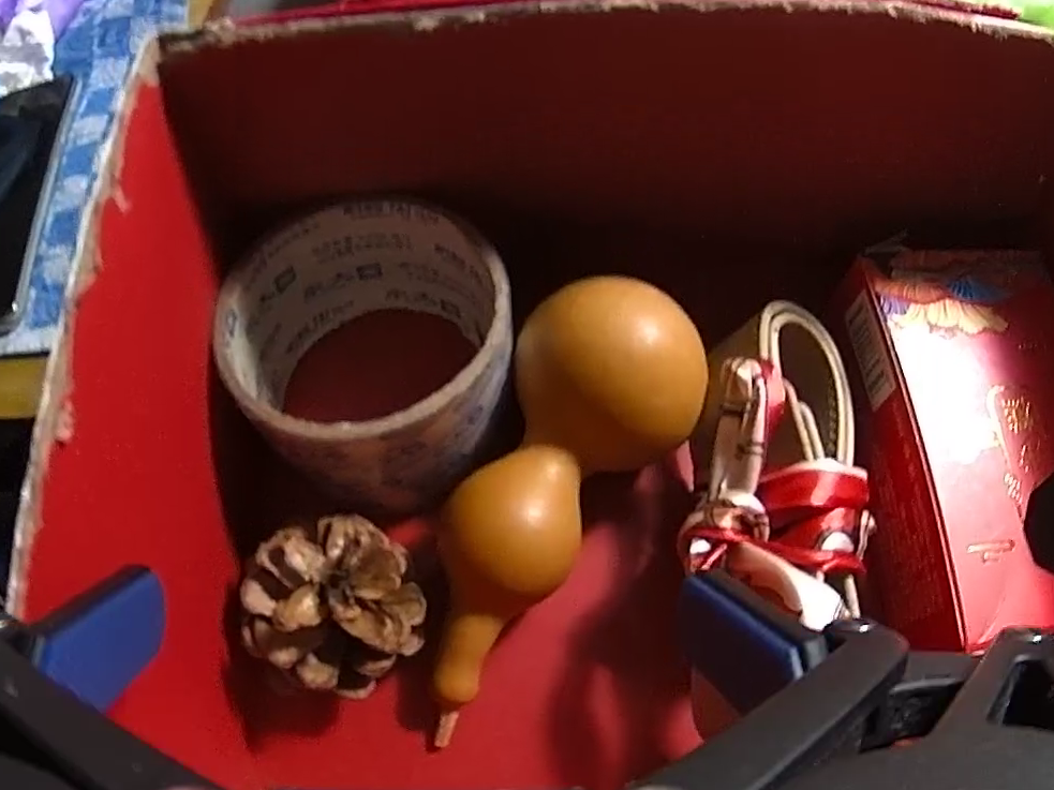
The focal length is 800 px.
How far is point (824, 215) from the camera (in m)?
0.233
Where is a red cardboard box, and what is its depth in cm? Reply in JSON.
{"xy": [975, 396], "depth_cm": 19.8}
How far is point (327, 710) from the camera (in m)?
0.218
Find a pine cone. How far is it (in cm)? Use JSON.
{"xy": [331, 608], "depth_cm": 19.4}
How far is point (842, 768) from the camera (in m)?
0.061
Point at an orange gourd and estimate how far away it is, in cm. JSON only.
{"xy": [611, 371], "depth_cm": 20.6}
